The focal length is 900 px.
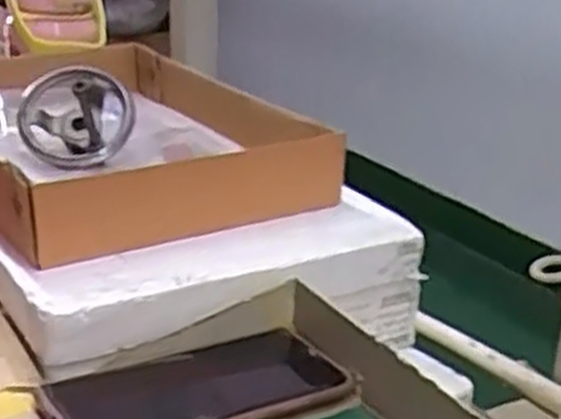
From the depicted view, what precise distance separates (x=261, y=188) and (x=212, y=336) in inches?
5.44

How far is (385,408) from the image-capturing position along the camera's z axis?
50.0 cm

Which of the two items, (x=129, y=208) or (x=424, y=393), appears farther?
(x=129, y=208)

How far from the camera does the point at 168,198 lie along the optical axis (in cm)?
61.0

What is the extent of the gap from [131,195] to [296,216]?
0.468 feet

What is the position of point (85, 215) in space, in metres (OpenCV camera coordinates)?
(-0.124, 0.004, 0.571)

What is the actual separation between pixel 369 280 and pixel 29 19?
586 millimetres

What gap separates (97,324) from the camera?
1.743 feet

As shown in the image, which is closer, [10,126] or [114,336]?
[114,336]

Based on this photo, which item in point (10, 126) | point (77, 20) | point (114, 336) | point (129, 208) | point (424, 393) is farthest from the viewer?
point (77, 20)

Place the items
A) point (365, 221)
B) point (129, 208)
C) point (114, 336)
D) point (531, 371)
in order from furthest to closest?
point (531, 371)
point (365, 221)
point (129, 208)
point (114, 336)

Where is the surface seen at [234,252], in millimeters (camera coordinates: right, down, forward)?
(-32, 29, 609)

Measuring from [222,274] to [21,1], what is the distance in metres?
0.573

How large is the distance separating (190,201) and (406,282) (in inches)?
6.68

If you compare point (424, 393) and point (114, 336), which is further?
point (114, 336)

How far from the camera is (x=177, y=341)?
543mm

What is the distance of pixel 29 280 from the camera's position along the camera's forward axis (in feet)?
1.823

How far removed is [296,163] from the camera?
2.147 feet

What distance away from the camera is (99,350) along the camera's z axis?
1.748 ft

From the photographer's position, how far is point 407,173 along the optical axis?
8.673 ft

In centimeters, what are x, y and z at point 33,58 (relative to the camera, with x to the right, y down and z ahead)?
(-25.2, -15.4, 91.0)

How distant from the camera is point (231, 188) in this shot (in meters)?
0.636

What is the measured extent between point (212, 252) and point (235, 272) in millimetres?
31
